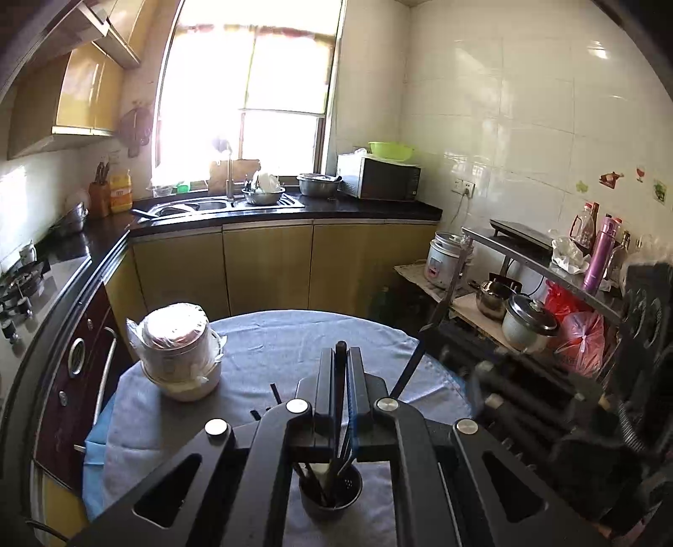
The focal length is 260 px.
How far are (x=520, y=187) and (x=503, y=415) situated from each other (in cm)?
139.6

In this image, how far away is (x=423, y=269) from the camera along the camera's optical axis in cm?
145.4

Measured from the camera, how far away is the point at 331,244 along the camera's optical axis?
4.246ft

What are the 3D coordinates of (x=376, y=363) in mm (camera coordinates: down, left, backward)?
(182, -98, -609)

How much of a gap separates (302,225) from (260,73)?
113.2cm

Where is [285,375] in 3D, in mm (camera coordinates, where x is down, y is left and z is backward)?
(192, 111, -543)

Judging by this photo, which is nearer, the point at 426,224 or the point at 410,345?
the point at 410,345

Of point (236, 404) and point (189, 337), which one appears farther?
point (236, 404)

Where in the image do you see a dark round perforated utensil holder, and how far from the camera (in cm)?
(332, 501), 25.0 cm

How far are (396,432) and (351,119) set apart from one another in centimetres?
190.2

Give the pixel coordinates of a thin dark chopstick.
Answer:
(340, 358)

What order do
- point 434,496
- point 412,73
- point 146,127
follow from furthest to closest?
point 412,73, point 146,127, point 434,496

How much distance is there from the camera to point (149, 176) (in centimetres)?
114.4

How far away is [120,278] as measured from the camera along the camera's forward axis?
0.709 meters

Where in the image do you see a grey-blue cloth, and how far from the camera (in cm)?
(295,337), 66.3 cm

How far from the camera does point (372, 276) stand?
1.517 m

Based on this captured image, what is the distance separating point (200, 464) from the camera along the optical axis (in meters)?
0.055

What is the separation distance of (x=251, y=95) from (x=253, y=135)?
0.936 ft

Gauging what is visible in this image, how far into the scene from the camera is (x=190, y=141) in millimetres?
1228

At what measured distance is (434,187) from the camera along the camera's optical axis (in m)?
1.526
